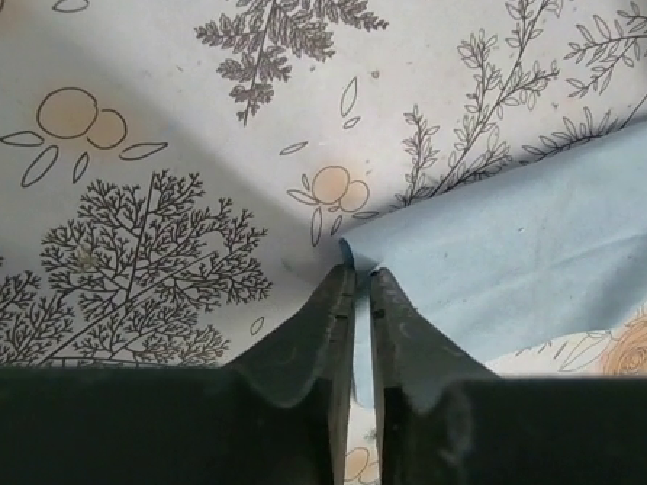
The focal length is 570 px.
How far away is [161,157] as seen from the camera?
123 mm

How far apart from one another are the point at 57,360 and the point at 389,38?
0.347ft

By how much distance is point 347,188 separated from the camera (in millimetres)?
143

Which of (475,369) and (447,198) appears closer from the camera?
(475,369)

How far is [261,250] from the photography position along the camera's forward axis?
0.462ft

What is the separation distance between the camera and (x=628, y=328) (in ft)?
0.707

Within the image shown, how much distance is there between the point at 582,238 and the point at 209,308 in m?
0.119

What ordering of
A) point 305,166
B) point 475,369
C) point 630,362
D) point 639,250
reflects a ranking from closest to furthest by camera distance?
point 475,369 < point 305,166 < point 639,250 < point 630,362

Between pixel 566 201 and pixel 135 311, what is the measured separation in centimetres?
12.6

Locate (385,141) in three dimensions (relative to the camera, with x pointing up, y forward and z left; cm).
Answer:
(2.6, 14.2, -1.6)

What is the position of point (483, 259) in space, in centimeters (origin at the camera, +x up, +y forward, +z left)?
(-0.5, 16.6, -4.8)

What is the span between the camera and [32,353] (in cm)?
13.0

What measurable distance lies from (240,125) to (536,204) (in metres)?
0.091

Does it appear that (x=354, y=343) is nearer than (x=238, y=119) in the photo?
No

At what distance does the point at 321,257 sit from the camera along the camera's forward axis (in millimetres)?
148

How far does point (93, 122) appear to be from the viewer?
115 mm

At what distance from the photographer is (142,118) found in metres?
0.118

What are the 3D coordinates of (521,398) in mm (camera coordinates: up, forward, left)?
(-10, 37, -13)

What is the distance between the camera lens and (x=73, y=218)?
0.121 metres

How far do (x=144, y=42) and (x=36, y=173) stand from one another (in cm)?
3.3

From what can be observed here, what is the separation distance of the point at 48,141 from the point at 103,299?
3.7cm

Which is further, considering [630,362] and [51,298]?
[630,362]

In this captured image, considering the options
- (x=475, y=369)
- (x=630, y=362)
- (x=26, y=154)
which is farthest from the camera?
(x=630, y=362)
